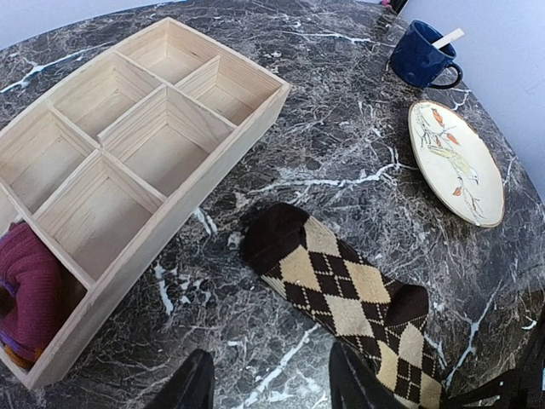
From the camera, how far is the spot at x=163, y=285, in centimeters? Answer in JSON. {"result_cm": 20.6}
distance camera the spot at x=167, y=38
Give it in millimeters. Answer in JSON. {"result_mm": 274}
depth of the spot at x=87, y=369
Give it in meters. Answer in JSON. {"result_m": 0.163}
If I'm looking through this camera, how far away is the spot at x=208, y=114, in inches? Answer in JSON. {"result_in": 8.6}
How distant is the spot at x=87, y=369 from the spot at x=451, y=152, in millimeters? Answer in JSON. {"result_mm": 478}
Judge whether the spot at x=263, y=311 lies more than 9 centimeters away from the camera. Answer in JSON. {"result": true}
